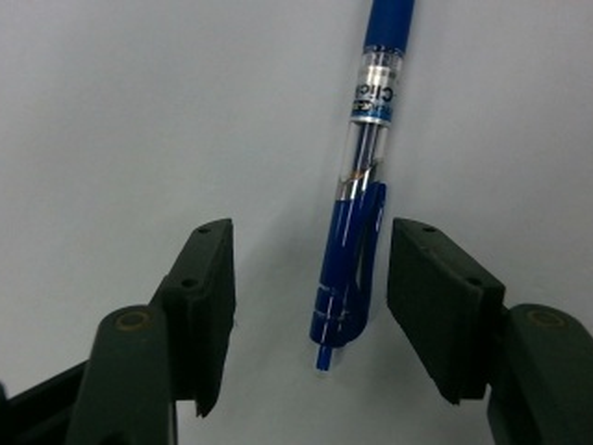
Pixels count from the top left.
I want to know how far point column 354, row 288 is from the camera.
12.5 cm.
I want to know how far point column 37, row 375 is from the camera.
14.6 cm.
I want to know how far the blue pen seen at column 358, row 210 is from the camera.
12.0 cm.
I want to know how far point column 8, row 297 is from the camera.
14.6 cm.
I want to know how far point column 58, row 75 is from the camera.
13.7 cm.
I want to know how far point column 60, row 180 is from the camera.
14.0 cm.
